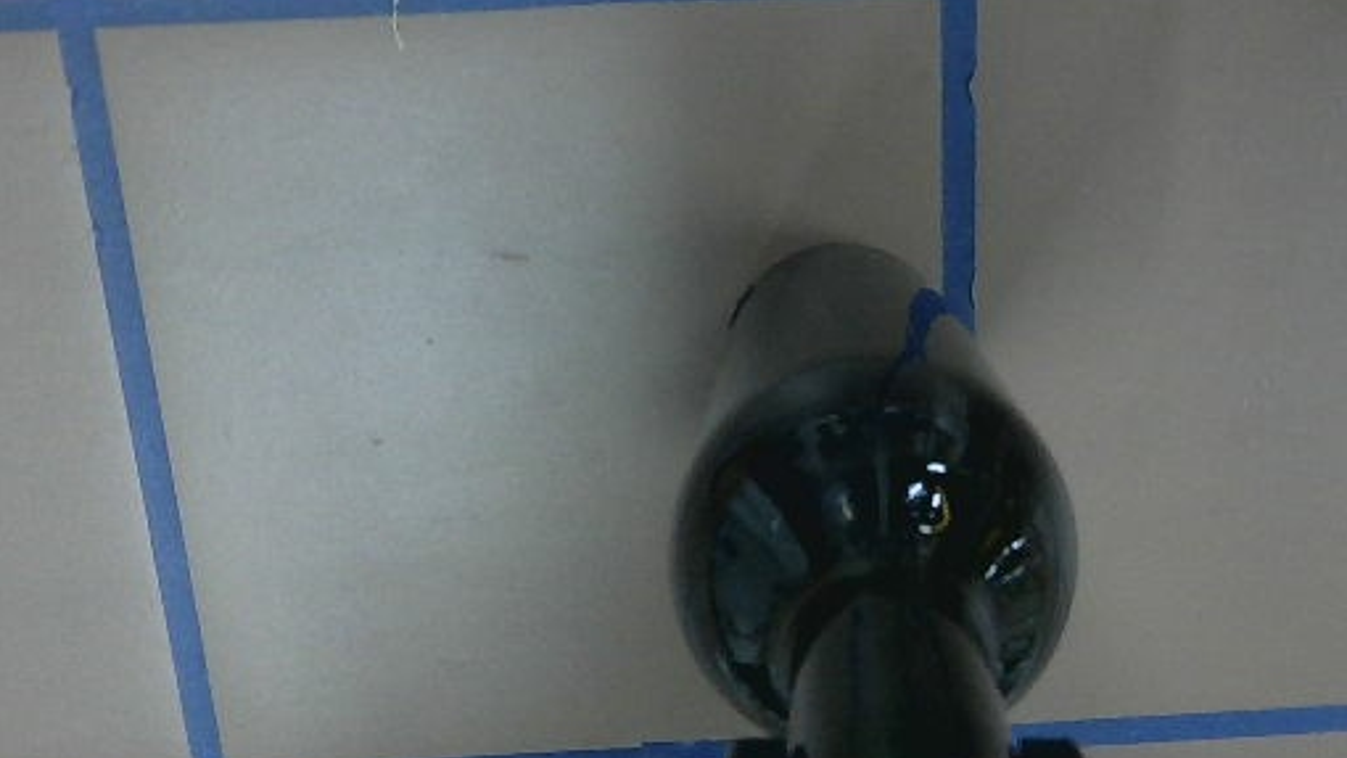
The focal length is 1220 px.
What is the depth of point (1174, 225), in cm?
35.5
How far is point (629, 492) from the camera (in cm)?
37.0
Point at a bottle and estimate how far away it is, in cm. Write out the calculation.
Location: (872, 518)
Endpoints: (680, 611), (1054, 640)
Span in pixels = √((1054 - 680)² + (640 - 611)²) = 375 px
Physical span ≈ 6.4 cm
Depth = focal length × physical span / span in pixels = 1220 × 6.4 / 375 = 20.8 cm
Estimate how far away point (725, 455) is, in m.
0.211
